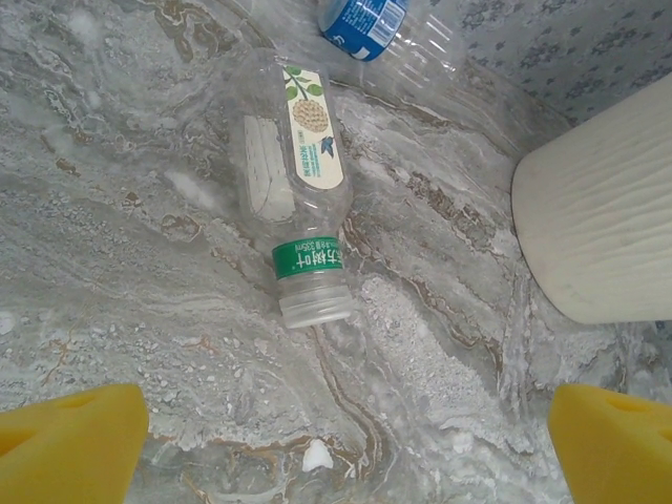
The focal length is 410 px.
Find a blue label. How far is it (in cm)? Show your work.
Location: (362, 26)
Edge pixels: (322, 30), (397, 30)
Size in the image = 397 - 322 = 75 px
Physical size ≈ 6.0 cm
Depth = focal length · physical size / size in the image = 410 · 6.0 / 75 = 32.8 cm
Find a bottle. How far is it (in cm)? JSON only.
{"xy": [286, 149], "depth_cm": 22.8}
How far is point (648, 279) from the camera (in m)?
0.372
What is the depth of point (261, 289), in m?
0.258
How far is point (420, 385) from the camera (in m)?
0.311
